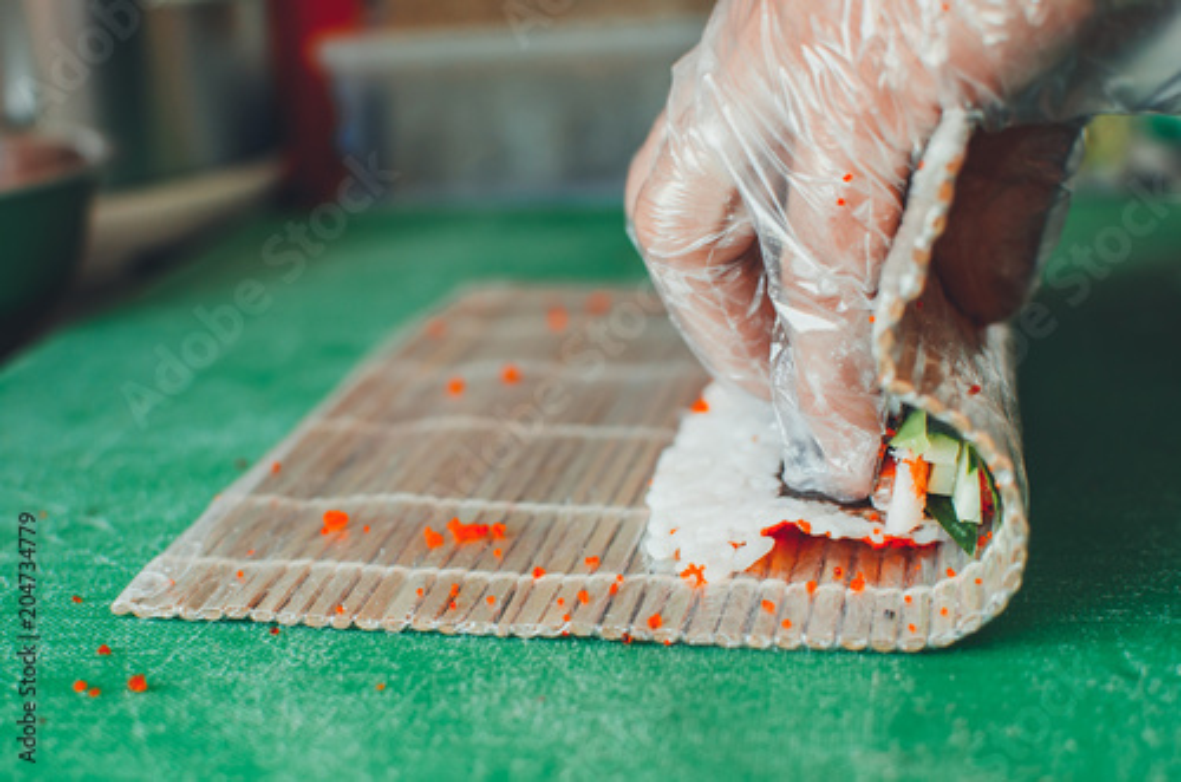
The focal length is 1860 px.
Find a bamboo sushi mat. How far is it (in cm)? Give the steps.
Position in the image: (518, 499)
Edges: (235, 485), (957, 549)
Size in the image = √((957 − 235)² + (549 − 485)²) = 725 px
Actual size ≈ 18.1 cm
Distance from the camera = focal length × actual size / size in the image = 1860 × 18.1 / 725 = 46.4 cm
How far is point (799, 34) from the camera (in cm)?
39.5
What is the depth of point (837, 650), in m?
0.398
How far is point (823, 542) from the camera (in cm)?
43.3
